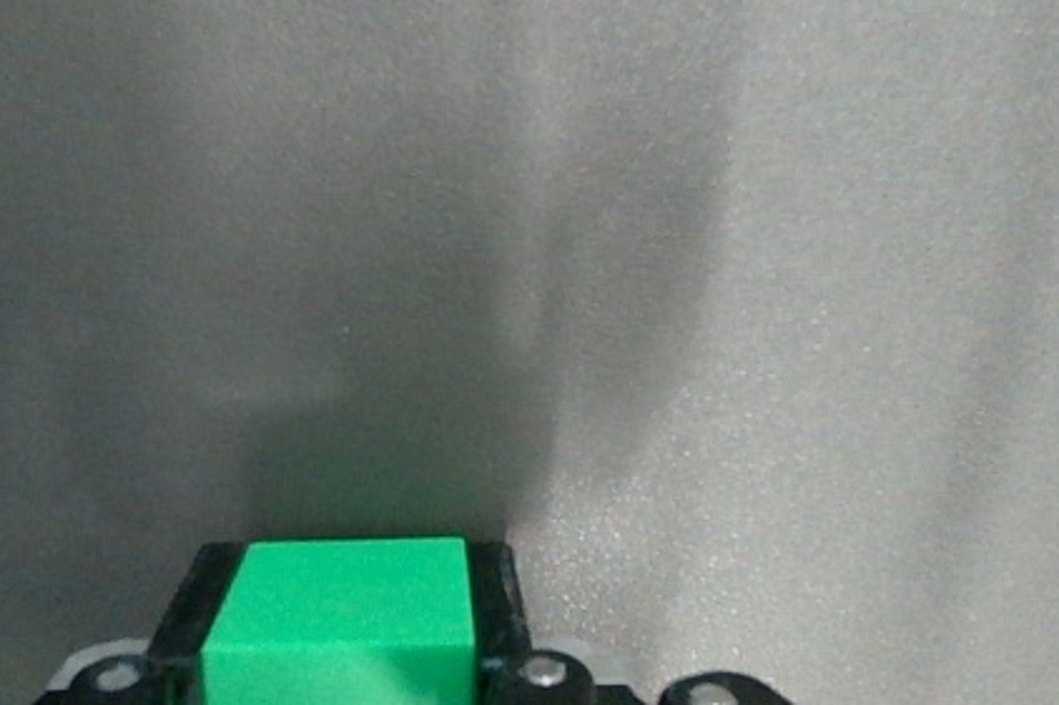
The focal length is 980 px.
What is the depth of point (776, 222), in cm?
14.2
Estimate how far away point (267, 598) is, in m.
0.128
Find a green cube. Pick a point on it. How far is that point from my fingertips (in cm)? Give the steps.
Where the fingertips would meet: pixel (358, 642), depth ≈ 16.4 cm
Green cube: pixel (337, 658), depth ≈ 11.6 cm
Forward = object depth - fingertip depth = 11.6 - 16.4 = -4.8 cm
Right of the fingertips ≈ 0.1 cm
Down from the fingertips ≈ -1.6 cm
Distance = sqrt(forward^2 + right^2 + down^2) = sqrt((-4.8)^2 + 0.1^2 + (-1.6)^2) = 5.1 cm
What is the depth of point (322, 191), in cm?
14.3
